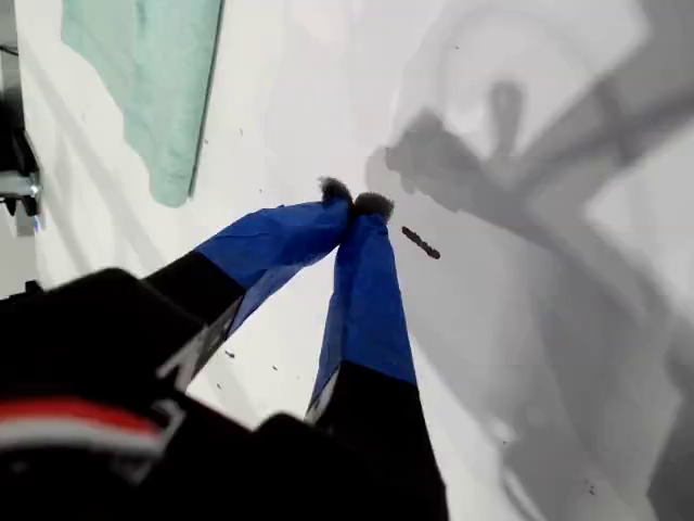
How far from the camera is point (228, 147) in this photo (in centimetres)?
26.5

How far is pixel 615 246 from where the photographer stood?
133mm

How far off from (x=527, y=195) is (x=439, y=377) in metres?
0.08

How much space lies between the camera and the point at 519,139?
14.4 cm

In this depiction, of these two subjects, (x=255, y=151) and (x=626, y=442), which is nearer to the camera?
(x=626, y=442)

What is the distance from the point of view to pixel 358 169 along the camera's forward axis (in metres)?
0.20

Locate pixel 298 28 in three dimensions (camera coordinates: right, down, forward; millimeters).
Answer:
(-17, -87, 200)

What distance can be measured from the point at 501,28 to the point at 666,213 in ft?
0.20

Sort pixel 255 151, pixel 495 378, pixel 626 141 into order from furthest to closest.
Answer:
pixel 255 151 > pixel 495 378 > pixel 626 141

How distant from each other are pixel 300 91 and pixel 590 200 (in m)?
0.12

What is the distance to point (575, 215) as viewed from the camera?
5.42 inches

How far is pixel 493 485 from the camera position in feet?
0.61

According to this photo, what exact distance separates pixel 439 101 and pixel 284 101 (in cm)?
8.1

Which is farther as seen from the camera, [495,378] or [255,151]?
[255,151]

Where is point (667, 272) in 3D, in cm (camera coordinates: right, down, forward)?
(7.5, 0.3, 12.5)

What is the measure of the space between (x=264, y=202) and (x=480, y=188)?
4.83 inches

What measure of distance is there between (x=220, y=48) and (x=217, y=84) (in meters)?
0.02

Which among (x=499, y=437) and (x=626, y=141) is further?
(x=499, y=437)

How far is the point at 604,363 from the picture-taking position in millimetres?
143

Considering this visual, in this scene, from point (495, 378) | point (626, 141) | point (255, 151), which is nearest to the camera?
point (626, 141)

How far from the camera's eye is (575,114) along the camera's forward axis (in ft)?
0.43

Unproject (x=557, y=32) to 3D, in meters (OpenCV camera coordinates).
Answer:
(0.051, -0.055, 0.128)

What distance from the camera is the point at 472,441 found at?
189 millimetres
